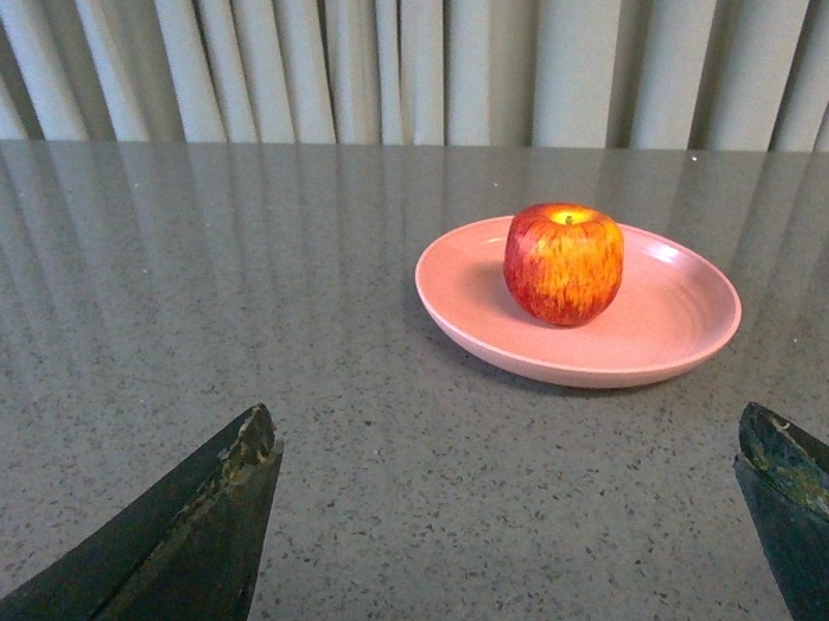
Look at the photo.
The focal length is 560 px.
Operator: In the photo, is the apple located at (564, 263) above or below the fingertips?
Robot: above
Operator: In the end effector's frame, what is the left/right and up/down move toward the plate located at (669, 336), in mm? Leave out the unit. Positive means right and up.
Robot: [124, -116]
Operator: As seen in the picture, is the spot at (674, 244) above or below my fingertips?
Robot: above
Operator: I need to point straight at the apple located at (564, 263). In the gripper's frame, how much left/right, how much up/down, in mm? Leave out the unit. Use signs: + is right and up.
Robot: [56, -66]
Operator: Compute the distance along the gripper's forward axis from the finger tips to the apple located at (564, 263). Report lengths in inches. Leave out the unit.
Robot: 7.5
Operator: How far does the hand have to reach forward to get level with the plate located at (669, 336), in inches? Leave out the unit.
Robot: 7.7
